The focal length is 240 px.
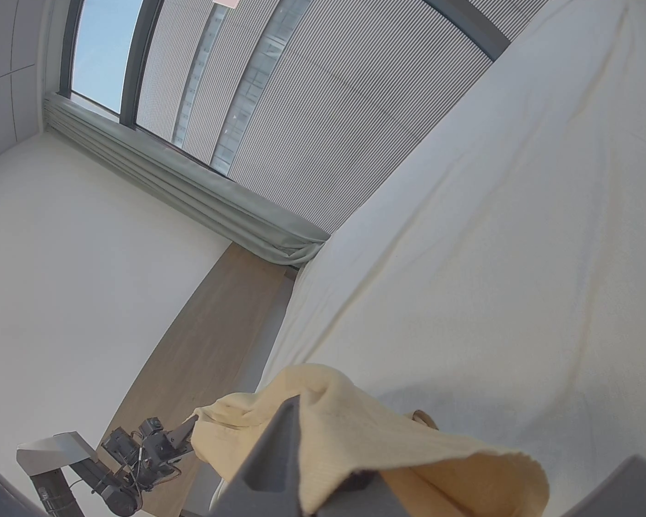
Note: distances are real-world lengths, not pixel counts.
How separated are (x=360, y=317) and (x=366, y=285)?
10.7cm

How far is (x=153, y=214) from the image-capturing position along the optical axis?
1.285m

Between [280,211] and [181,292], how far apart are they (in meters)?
0.701

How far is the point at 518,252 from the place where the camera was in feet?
0.960

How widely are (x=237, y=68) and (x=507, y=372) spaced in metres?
1.455

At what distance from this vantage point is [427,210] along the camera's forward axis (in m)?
0.591

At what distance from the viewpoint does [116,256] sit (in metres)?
1.008

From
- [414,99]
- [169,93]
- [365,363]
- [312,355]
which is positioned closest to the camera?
[365,363]

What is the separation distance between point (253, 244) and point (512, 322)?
51.26 inches

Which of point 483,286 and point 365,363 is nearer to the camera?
point 483,286

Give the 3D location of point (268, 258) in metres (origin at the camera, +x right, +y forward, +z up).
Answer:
(-0.329, 1.403, 0.001)

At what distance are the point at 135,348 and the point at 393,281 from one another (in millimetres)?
1074

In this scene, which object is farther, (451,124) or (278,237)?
(278,237)

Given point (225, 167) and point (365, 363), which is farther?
point (225, 167)

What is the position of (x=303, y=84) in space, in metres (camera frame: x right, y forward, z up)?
(-0.082, 0.992, 0.830)

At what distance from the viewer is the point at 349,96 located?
39.16 inches

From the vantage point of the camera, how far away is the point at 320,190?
4.302 ft

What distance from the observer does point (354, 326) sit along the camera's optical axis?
22.85 inches

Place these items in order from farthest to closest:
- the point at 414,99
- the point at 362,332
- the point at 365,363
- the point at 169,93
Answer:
the point at 169,93 → the point at 414,99 → the point at 362,332 → the point at 365,363

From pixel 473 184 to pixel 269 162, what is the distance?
3.548ft

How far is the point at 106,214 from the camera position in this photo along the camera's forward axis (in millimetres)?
1099

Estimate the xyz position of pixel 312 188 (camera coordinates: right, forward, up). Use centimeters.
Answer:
(-5.8, 131.6, 39.3)

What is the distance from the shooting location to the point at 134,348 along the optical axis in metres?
0.812
